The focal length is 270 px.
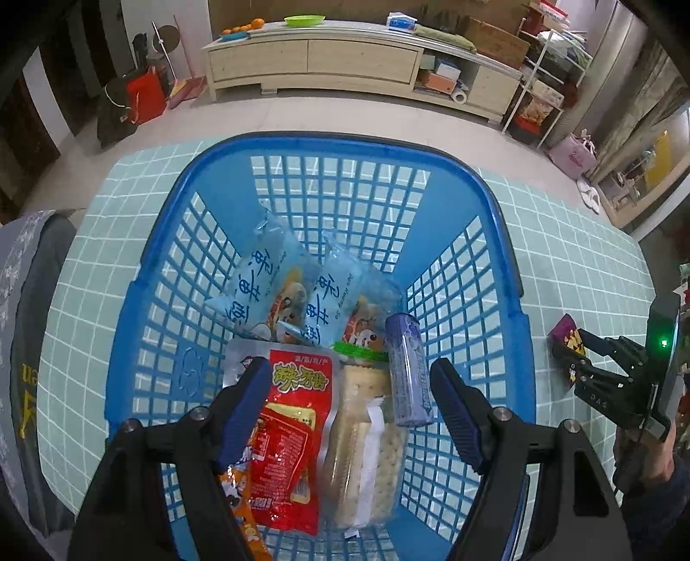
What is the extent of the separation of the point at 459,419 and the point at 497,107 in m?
1.61

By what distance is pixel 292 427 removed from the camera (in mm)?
142

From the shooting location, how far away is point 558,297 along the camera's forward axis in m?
0.25

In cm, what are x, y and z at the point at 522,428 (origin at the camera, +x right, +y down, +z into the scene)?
(5.3, 4.3, 6.0)

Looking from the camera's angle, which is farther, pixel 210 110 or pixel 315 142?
pixel 210 110

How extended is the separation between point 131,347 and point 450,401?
0.418 ft

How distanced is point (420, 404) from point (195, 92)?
1861 mm

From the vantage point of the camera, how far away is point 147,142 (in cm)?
89.8

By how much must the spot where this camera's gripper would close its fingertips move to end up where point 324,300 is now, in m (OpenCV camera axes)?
(-0.015, -0.027, 0.037)

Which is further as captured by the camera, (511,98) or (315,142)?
(511,98)

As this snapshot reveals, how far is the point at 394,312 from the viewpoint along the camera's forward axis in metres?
0.19

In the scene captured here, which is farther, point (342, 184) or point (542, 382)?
point (542, 382)

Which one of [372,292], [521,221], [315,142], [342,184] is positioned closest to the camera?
[315,142]

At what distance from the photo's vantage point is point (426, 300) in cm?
18.7

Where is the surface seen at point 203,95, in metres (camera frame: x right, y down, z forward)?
(-0.856, -1.133, 1.069)

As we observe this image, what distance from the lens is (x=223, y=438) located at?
6.3 cm

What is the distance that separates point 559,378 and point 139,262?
18.48 inches

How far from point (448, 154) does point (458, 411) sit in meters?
0.13

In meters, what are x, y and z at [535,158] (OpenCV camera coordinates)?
(1.056, -0.739, 1.095)

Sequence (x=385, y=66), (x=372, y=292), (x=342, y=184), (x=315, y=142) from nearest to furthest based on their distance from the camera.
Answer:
(x=315, y=142)
(x=342, y=184)
(x=372, y=292)
(x=385, y=66)

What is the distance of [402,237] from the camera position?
189 millimetres

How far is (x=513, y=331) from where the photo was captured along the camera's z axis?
0.10 meters

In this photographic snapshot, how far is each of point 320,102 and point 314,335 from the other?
1.28 m

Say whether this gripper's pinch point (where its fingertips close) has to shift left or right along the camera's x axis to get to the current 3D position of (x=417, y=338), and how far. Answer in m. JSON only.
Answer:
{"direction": "right", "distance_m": 0.045}

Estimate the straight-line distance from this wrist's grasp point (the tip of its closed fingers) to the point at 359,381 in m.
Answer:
0.04

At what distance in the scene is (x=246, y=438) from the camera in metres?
0.08

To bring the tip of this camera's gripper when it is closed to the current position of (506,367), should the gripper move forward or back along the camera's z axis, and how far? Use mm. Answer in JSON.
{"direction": "back", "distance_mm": 37}
